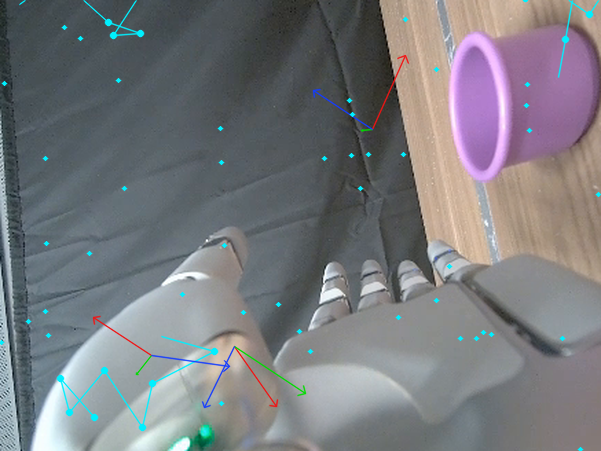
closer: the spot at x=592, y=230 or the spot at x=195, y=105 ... The spot at x=592, y=230
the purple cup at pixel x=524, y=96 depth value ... 11.2cm
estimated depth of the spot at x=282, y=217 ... 57.0cm
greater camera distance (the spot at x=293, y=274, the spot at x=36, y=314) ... The spot at x=36, y=314
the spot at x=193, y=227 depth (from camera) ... 61.7cm
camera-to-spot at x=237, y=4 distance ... 64.2cm
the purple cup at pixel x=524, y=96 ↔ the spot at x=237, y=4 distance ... 67.9cm
